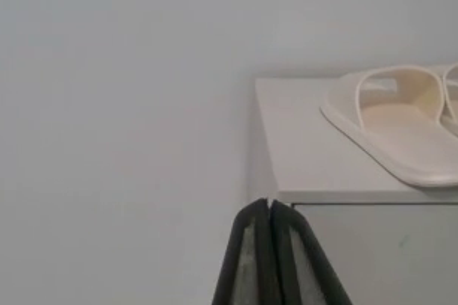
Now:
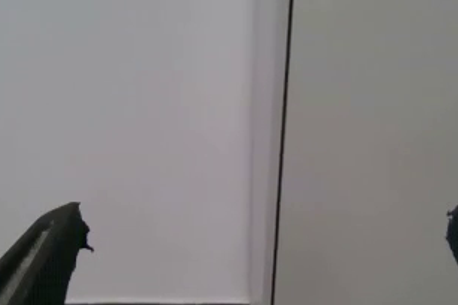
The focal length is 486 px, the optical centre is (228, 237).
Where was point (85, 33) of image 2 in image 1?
[88, 237]
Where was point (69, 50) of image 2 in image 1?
[72, 249]
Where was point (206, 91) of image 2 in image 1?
[200, 281]
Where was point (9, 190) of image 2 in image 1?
out of view
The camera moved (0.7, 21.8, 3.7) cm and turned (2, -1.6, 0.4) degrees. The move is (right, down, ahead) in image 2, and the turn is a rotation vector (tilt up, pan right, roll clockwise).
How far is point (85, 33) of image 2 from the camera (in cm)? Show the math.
Match in image 1: (88, 237)
Lens distortion: small
Without the rotation = (88, 237) rotated by (-2, 1.6, -0.4) degrees = (103, 255)
Shift in y = 255 - 33 = 222 px
Pixels from centre = 255 - 237 = 18 px
Depth = (focal length × move down - pixels from centre × move ahead) / shift = (486 × 21.8 - 18 × 3.7) / 222 = (10594.8 - 66.6) / 222 = 10528.2 / 222 = 47.4 cm
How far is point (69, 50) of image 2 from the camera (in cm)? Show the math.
Match in image 1: (72, 249)
Lens distortion: small
Without the rotation = (72, 249) rotated by (-2, 1.6, -0.4) degrees = (87, 267)
Shift in y = 267 - 50 = 217 px
Pixels from centre = 267 - 237 = 30 px
Depth = (focal length × move down - pixels from centre × move ahead) / shift = (486 × 21.8 - 30 × 3.7) / 217 = (10594.8 - 111) / 217 = 10483.8 / 217 = 48.3 cm
